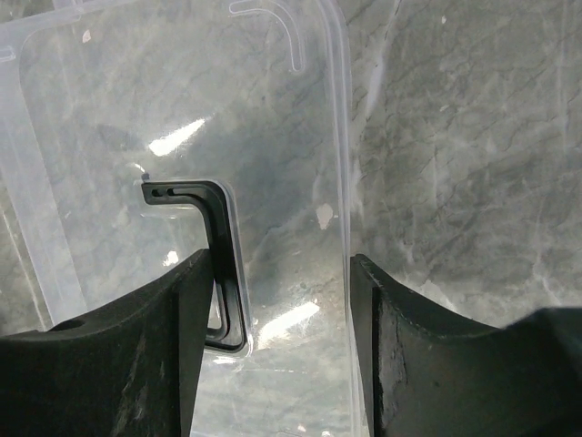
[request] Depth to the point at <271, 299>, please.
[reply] Approximately 17.3 cm.
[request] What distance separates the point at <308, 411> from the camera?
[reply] Approximately 18.8 cm.
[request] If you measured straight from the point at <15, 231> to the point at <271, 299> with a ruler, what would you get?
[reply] Approximately 17.0 cm.
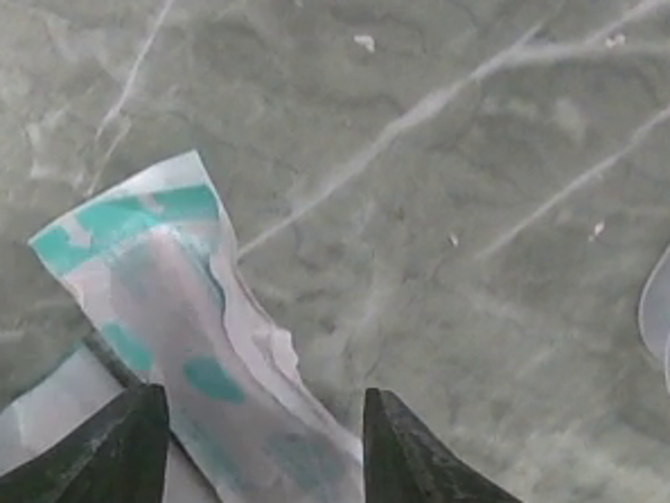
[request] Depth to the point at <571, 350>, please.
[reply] Approximately 18.1 cm.
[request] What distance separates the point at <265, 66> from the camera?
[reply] Approximately 15.0 cm.
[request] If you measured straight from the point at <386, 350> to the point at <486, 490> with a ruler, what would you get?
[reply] Approximately 7.3 cm.
